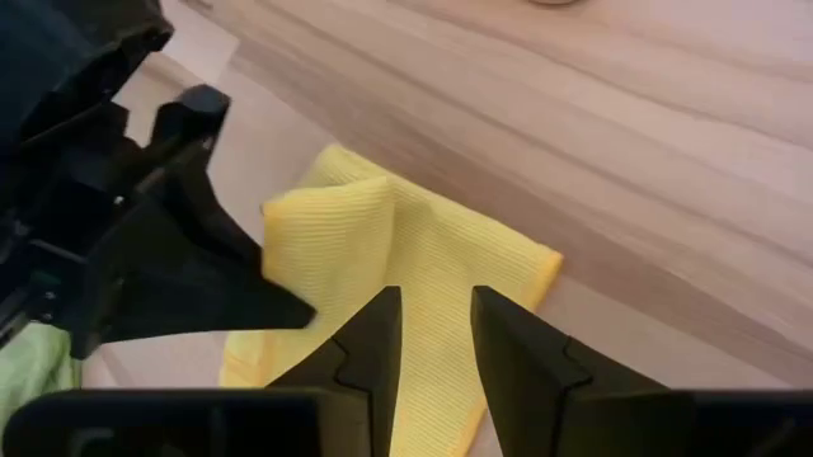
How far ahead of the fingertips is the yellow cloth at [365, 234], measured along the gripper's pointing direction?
8.8 centimetres
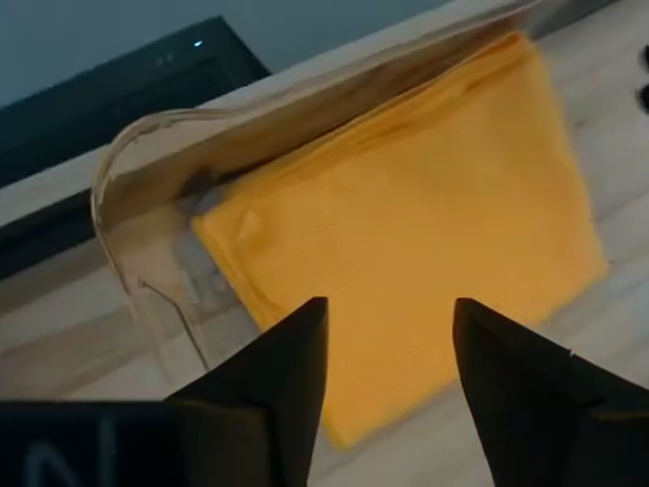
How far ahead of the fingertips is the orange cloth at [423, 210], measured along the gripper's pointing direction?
14.5 centimetres
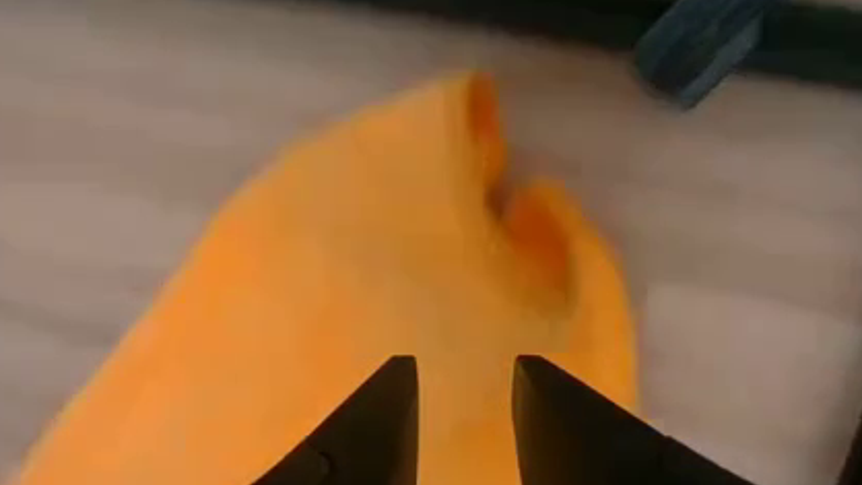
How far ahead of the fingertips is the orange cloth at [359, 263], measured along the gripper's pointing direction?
11.1 centimetres
